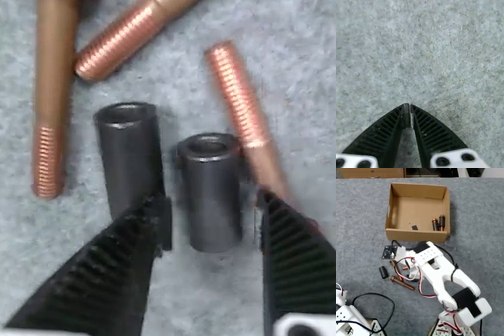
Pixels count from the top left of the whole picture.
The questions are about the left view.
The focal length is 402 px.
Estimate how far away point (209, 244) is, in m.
0.124
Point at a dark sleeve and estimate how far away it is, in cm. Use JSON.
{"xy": [212, 187], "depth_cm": 11.3}
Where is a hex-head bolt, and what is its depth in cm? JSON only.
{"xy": [53, 77], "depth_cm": 10.6}
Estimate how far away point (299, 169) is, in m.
0.122
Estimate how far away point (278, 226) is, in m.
0.112
